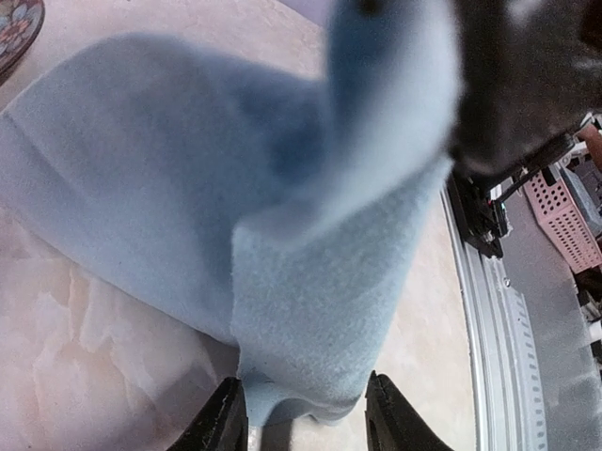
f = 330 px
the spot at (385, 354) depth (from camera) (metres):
0.149
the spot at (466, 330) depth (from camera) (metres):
0.201
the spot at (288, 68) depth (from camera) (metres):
0.240
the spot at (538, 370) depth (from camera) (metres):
0.238
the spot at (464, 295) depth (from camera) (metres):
0.222
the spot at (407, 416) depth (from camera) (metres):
0.068
